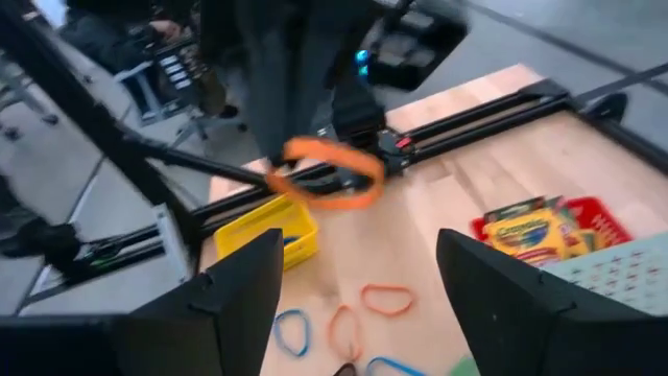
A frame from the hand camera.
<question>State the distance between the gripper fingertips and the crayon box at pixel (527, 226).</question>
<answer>The Euclidean distance from the gripper fingertips to the crayon box at pixel (527, 226) is 36.1cm.</answer>
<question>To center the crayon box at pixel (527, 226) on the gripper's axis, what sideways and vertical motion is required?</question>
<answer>In the end effector's frame, pointing the fingers straight at the crayon box at pixel (527, 226) calls for a shift of 21.7cm right and 12.7cm down.</answer>
